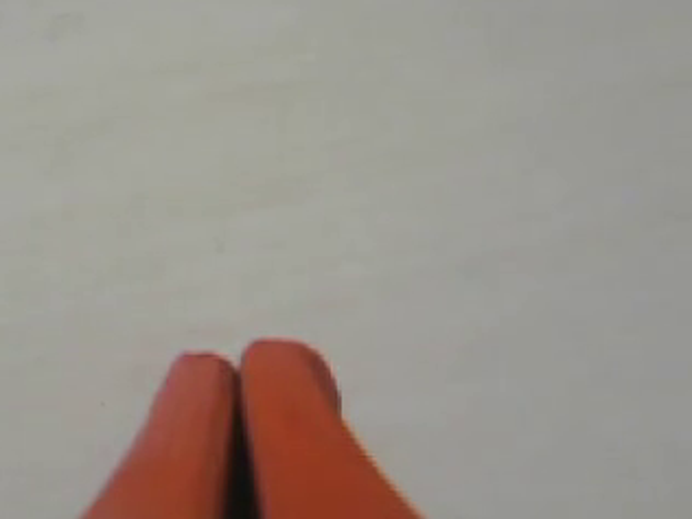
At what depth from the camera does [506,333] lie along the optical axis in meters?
0.373

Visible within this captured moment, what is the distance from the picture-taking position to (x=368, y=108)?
0.482 meters

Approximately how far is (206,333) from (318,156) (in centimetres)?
11.0

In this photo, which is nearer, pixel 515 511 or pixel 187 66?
pixel 515 511

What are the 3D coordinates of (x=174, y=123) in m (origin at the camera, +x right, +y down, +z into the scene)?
(-0.078, -0.062, 0.485)

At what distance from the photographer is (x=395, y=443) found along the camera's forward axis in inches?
13.43

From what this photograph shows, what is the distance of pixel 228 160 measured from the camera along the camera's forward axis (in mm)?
460

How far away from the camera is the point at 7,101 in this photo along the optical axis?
51.2 cm

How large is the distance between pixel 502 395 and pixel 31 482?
149 millimetres

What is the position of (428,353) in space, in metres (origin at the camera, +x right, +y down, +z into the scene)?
(0.027, 0.031, 0.367)

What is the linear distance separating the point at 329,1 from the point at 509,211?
19.7 centimetres

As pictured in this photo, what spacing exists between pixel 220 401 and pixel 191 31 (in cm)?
47.2

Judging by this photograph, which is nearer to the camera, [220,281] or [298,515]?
[298,515]

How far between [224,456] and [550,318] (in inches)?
11.53

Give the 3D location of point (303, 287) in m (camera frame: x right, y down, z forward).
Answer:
(-0.016, 0.010, 0.396)

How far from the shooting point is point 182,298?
39.6cm

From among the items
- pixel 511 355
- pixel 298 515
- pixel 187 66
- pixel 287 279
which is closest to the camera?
pixel 298 515

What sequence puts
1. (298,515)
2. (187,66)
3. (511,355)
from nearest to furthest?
(298,515)
(511,355)
(187,66)

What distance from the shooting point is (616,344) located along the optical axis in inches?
14.39

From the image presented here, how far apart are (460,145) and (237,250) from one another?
0.353 feet

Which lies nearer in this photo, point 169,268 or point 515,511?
point 515,511

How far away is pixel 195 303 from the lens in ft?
1.293

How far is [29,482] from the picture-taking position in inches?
13.30
